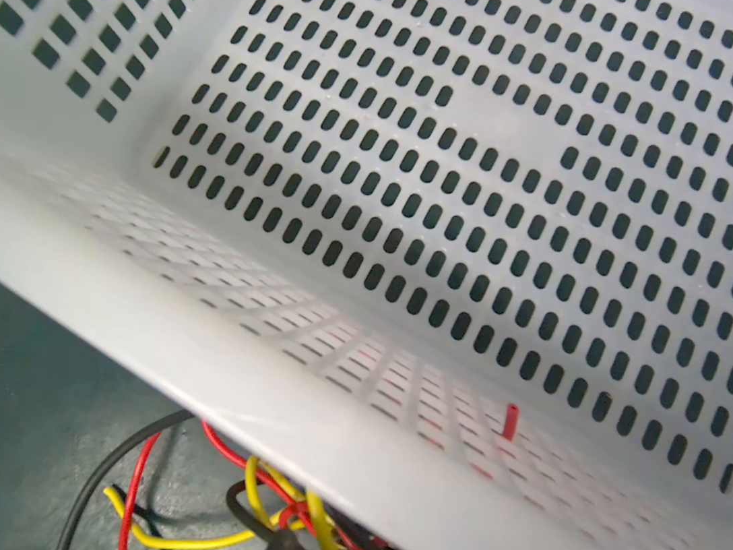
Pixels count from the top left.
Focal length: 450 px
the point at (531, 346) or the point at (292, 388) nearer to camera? Closer: the point at (292, 388)
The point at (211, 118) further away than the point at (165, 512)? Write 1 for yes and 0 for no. 1
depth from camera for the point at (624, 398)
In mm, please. It's 168 mm away.
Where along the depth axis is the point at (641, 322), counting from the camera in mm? I'd estimate 176 mm.
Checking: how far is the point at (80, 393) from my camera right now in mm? Roughly 176 mm from the viewpoint.
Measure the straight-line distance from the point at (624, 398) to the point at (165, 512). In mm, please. About 175 mm, straight-line.
